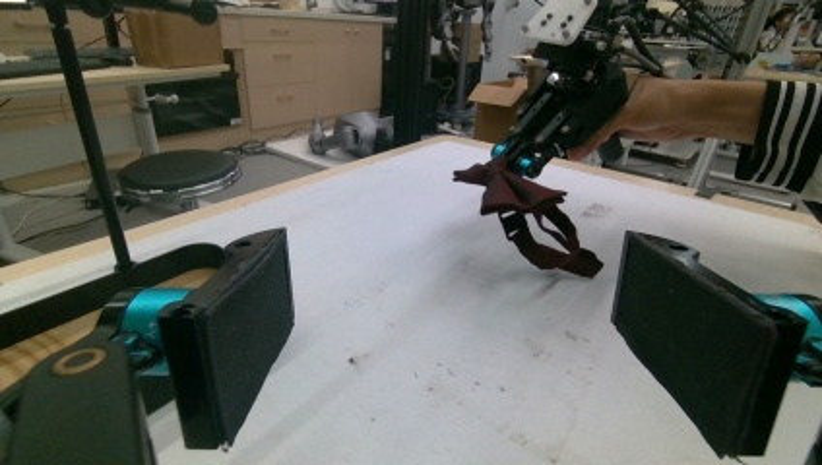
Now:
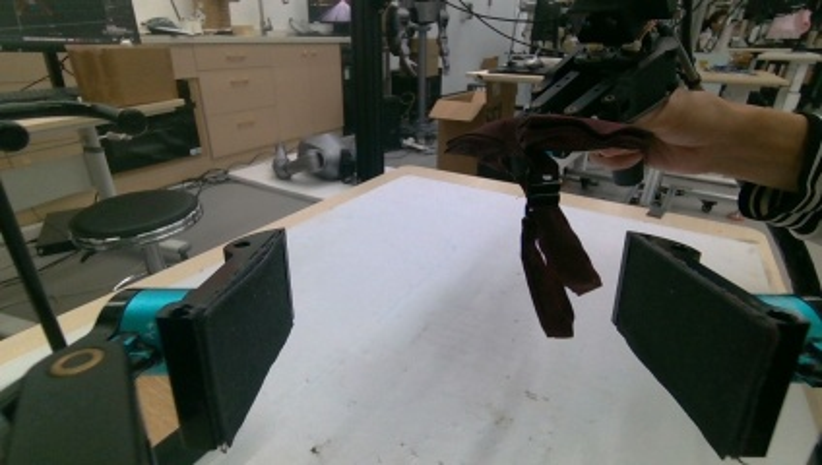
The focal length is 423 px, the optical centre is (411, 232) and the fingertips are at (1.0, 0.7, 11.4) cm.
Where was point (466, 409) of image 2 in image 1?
[504, 341]
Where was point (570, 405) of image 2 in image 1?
[611, 348]
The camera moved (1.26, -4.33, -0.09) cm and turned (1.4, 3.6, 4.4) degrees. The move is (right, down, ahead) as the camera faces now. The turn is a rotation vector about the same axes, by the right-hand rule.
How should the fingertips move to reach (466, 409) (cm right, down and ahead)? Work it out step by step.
Match in image 1: (504, 341)
Lens distortion: small
With the camera's turn undone = (504, 341) rotated by (-1.4, -3.6, -4.4) degrees = (485, 344)
Shift in y = 344 - 409 = -65 px
Pixels from centre = 344 - 232 = 112 px
Depth = (focal length * move down - pixels from centre * move ahead) / shift = (423 * (-4.33) - 112 * (-0.09)) / (-65) = (-1831.59 - (-10.08)) / (-65) = -1821.51 / (-65) = 28.0 cm
Right of the camera: about 3.7 cm
Down from the camera: about 11.9 cm
From the fingertips = (right, down, depth) - fingertips = (3.7, 11.9, 28.0) - (1.0, 0.7, 11.4) = (2.7, 11.2, 16.6) cm
Between the fingers? no
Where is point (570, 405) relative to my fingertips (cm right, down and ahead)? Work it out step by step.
Match in image 1: (611, 348)
Lens distortion: small
With the camera's turn undone = (611, 348) rotated by (-1.4, -3.6, -4.4) degrees = (589, 341)
Shift in y = 341 - 405 = -64 px
Pixels from centre = 341 - 232 = 109 px
Depth = (focal length * move down - pixels from centre * move ahead) / shift = (423 * (-4.33) - 109 * (-0.09)) / (-64) = (-1831.59 - (-9.81)) / (-64) = -1821.78 / (-64) = 28.5 cm
Right of the camera: about 10.8 cm
Down from the camera: about 11.8 cm
From the fingertips = (right, down, depth) - fingertips = (10.8, 11.8, 28.5) - (1.0, 0.7, 11.4) = (9.8, 11.1, 17.1) cm
Between the fingers? no
